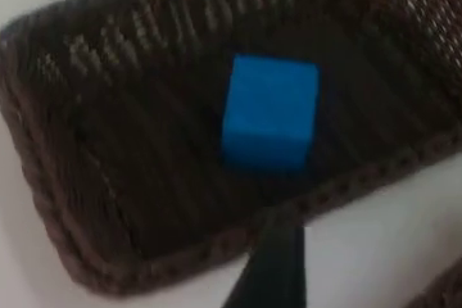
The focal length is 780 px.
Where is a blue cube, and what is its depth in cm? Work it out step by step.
Pixel: (272, 94)
Edge pixels: (263, 168), (276, 60)
Apparent size = √((276 − 263)² + (168 − 60)²) = 109 px
True size ≈ 6.4 cm
Depth = focal length × true size / apparent size = 780 × 6.4 / 109 = 45.8 cm
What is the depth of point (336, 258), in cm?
45.3
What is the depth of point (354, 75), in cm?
51.4
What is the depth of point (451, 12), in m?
0.507
